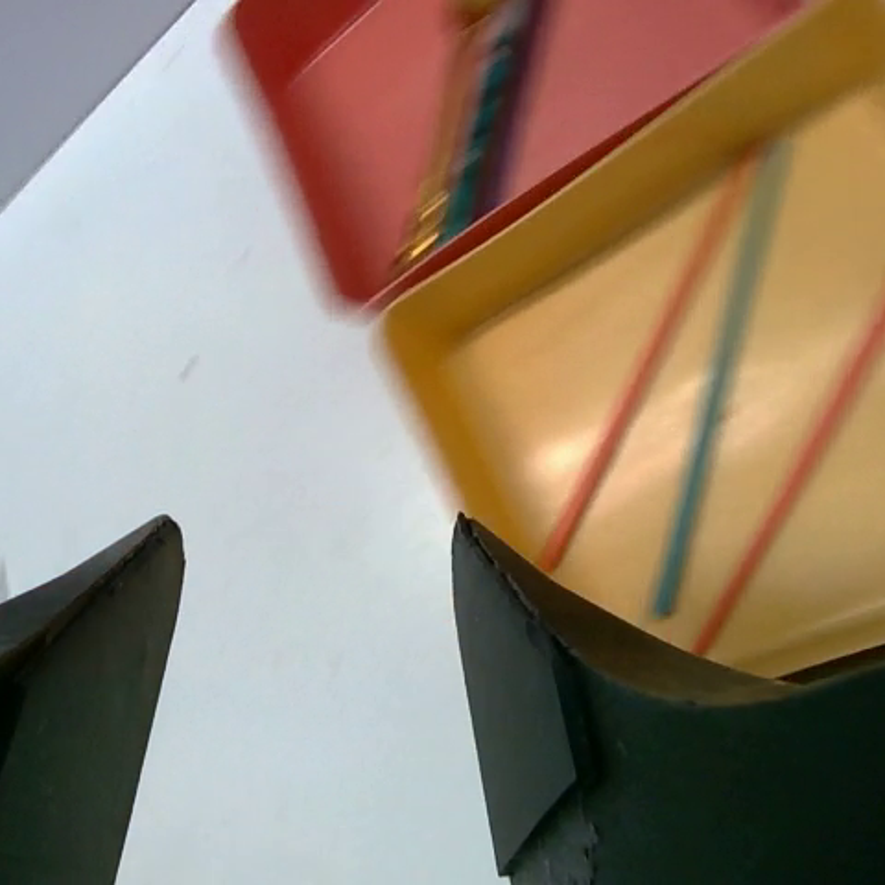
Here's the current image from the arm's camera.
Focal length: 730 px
Prompt: Is the yellow tray at (495, 378) less than 10 inches from where the fingers end? Yes or no?
Response: yes

Prompt: Which side would I find the red tray at (624, 76) on relative to my fingers, left or right?
Response: right

Prompt: How much more must the gripper move forward for its fingers to be level with the red tray at (624, 76)? Round it.
Response: 10 inches

